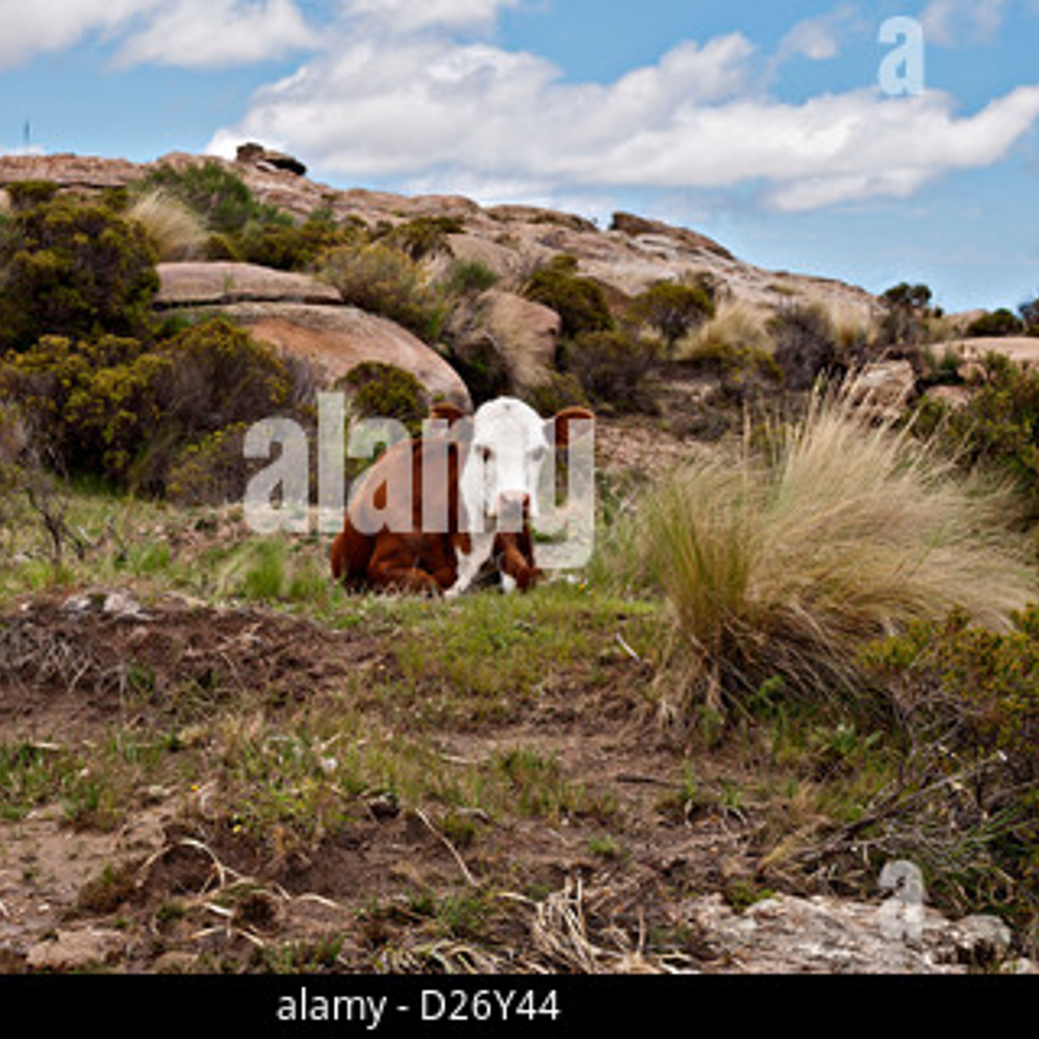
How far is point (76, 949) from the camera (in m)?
3.387
